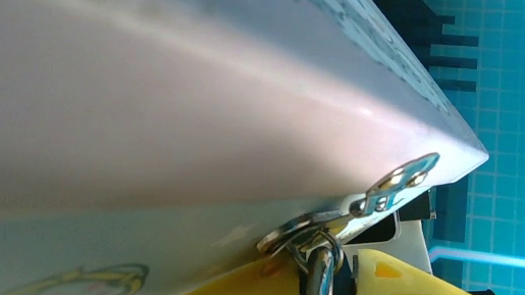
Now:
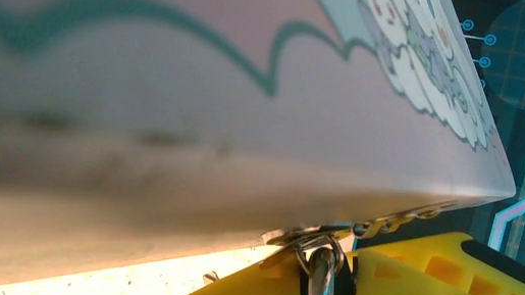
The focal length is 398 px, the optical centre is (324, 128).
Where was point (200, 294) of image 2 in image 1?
on the gripper
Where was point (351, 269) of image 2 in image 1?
on the gripper
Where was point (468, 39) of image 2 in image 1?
hidden
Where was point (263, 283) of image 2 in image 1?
on the gripper
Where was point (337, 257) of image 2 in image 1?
on the gripper
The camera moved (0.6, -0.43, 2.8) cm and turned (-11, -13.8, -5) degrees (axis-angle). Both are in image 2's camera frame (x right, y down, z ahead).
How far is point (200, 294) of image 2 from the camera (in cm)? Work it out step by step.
Same point in image 1: it moves with the camera, so can't triangulate
Depth ≈ 7.0 cm
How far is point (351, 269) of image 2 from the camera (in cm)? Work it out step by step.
Same point in image 1: it moves with the camera, so can't triangulate
Depth ≈ 8.0 cm
